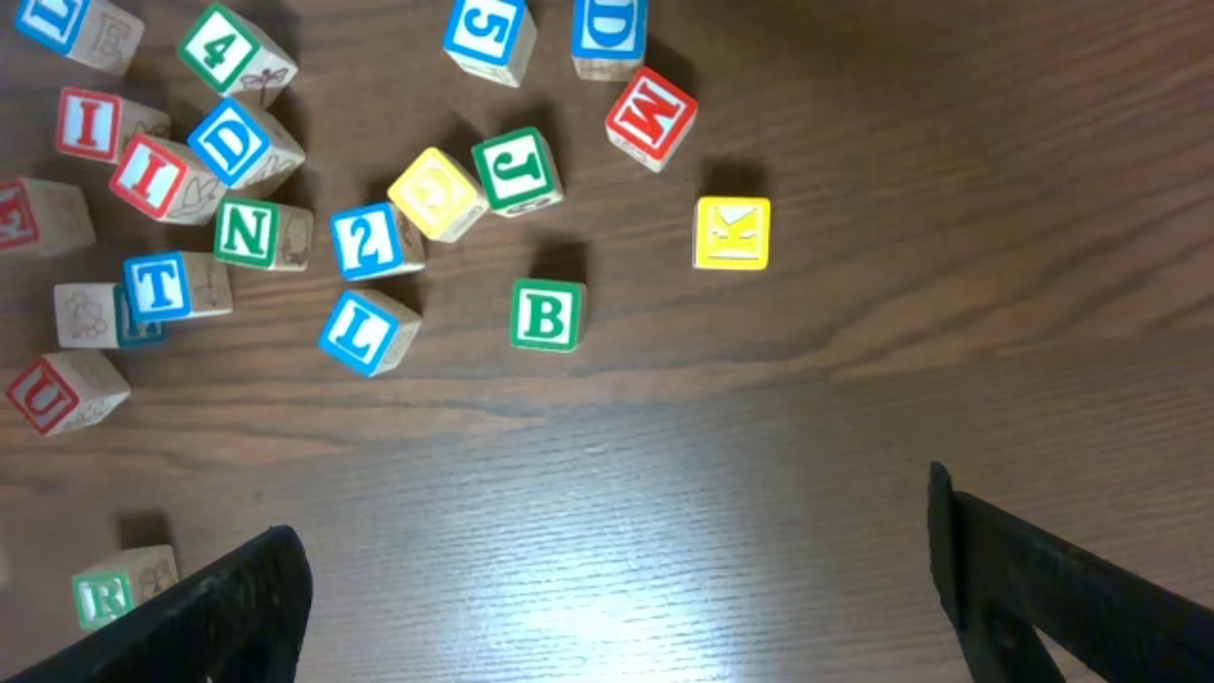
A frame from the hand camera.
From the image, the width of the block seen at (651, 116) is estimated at 3.2 cm.
